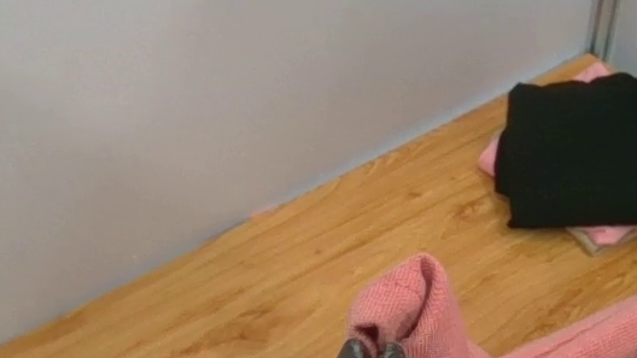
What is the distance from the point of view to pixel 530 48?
3.684 feet

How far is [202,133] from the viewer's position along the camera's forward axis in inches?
34.49

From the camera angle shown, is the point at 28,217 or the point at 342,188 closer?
the point at 28,217

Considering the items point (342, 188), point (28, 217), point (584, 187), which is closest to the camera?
point (28, 217)

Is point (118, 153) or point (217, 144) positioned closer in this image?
point (118, 153)

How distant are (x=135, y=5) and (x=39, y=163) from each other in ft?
0.592

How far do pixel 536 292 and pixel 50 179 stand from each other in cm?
52.6

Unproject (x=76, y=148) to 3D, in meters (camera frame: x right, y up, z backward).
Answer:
(-0.238, 0.028, -0.801)

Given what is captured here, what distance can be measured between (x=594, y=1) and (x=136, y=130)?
2.303 ft

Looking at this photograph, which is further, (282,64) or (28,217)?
(282,64)

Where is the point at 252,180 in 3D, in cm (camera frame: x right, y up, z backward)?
(-7.7, -0.3, -95.5)

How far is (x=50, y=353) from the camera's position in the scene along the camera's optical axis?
0.854 meters

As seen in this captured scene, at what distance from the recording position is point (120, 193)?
85.9 cm

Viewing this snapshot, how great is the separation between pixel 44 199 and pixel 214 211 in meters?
0.204

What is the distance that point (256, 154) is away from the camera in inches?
36.87

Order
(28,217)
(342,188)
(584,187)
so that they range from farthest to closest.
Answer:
(342,188) > (584,187) > (28,217)

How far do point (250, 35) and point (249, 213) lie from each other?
23.8 centimetres

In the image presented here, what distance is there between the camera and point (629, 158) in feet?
2.861

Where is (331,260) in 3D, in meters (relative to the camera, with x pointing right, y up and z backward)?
(0.016, -0.097, -0.915)

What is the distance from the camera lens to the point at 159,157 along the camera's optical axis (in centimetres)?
86.3

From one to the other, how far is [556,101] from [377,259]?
0.976 ft

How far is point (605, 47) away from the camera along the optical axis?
47.04 inches

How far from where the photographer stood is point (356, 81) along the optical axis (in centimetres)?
96.5
